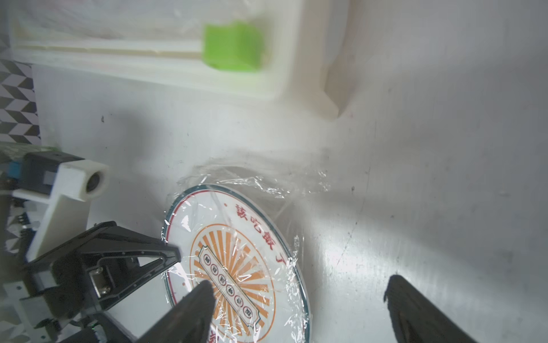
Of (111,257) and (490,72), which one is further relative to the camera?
(111,257)

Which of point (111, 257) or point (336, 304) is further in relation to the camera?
point (111, 257)

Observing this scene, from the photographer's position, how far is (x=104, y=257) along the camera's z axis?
0.183 metres

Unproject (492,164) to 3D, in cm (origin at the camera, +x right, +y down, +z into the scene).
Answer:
(11.1, -0.4, 9.9)

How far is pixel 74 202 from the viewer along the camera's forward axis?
18.7cm

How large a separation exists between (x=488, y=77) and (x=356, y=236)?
10.7 cm

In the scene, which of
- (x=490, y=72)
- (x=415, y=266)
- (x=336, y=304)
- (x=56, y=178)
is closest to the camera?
(x=490, y=72)

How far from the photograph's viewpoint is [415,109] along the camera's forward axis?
112 mm

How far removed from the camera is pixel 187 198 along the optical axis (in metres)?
0.195

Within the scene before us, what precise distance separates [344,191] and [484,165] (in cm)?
7.2

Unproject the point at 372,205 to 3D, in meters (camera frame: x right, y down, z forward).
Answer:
(0.063, 0.020, 0.126)

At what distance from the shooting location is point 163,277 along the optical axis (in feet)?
0.782

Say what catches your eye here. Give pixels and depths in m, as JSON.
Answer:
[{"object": "plastic wrap", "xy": [267, 181], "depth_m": 0.161}]

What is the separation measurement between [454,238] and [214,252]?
0.184 metres

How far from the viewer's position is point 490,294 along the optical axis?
4.01 inches

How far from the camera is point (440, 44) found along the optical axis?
10.5cm

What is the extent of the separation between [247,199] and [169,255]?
0.123m

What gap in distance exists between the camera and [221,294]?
0.624ft
